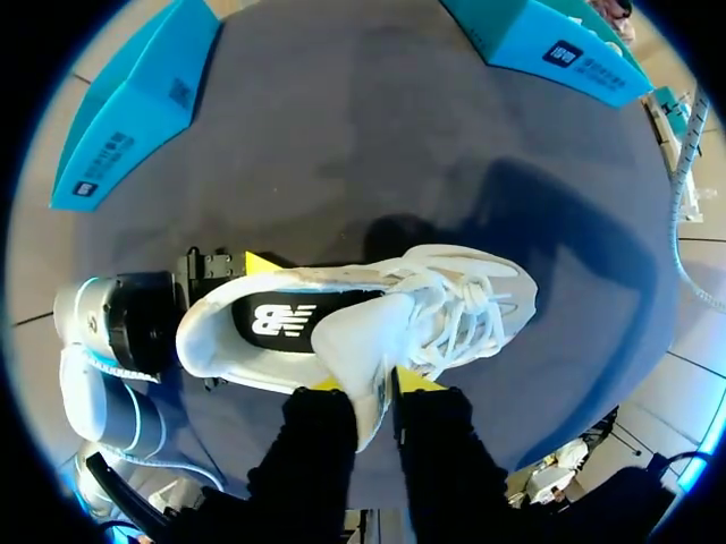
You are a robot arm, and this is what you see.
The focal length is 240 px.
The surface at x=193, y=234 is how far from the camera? 214 mm
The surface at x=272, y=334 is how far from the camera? 188 mm
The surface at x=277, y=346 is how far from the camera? 190 mm
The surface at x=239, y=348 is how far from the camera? 173 mm
